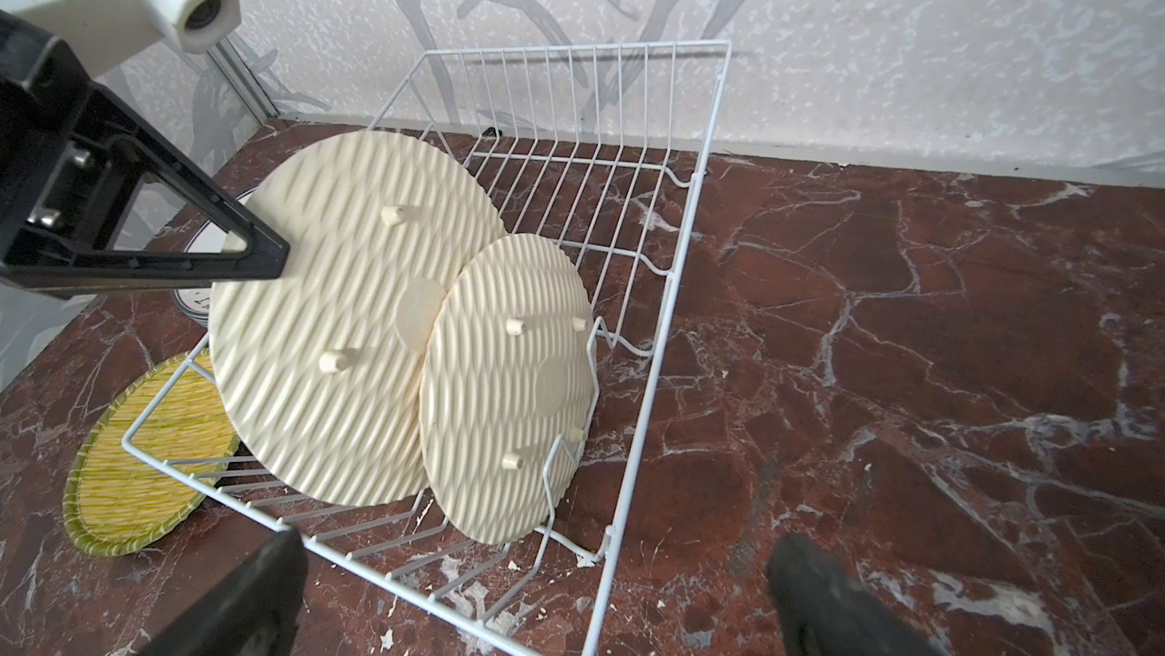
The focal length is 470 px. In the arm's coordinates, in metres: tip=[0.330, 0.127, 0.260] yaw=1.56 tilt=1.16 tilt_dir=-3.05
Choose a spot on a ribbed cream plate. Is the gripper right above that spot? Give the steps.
Ribbed cream plate: at (382, 216)
Spot straight below the gripper: (630, 650)
Gap right in the picture ≈ -0.085 m
Gap up in the picture ≈ 0.148 m
Picture right, in the arm's axes = (cos(yaw), sin(yaw)) = (cos(1.56), sin(1.56)) = (0.011, 1.000)
Picture up, in the arm's axes = (-sin(yaw), cos(yaw)) = (-1.000, 0.011)
Move = gap right × picture right + gap up × picture up = -0.085 × (0.011, 1.000) + 0.148 × (-1.000, 0.011) = (-0.149, -0.083) m
Target = tip + move = (0.330, 0.127) + (-0.149, -0.083) = (0.181, 0.044) m
Distance to move = √((-0.149)² + (-0.083)²) = 0.171 m
Lined up (within 0.02 m)? 0.171 ≥ 0.02, so no
